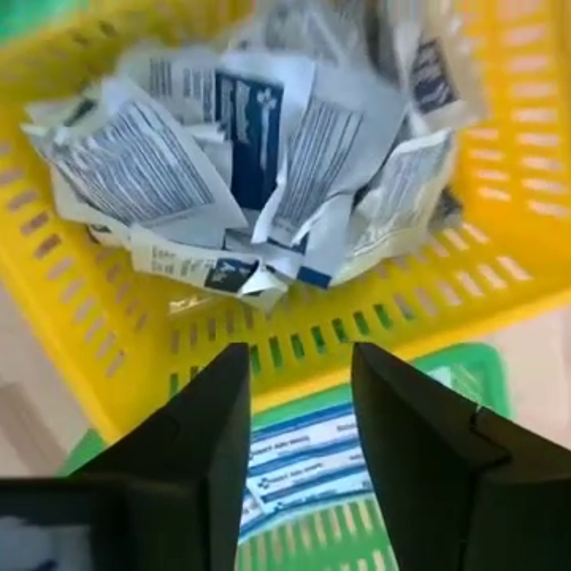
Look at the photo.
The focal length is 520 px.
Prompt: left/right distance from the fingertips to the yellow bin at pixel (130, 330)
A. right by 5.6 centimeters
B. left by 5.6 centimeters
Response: B. left by 5.6 centimeters

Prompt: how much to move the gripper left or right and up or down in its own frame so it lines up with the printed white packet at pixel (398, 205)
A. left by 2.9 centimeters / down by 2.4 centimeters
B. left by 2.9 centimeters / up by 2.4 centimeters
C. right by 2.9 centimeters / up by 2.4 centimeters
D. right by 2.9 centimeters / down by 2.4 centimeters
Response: C. right by 2.9 centimeters / up by 2.4 centimeters

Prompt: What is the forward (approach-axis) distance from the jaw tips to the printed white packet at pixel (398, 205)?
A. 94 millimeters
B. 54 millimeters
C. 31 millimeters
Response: B. 54 millimeters

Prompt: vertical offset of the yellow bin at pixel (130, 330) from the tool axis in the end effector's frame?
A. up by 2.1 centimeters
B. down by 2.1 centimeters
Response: B. down by 2.1 centimeters

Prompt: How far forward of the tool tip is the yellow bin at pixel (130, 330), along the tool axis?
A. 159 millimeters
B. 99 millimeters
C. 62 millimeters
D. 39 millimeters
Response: C. 62 millimeters

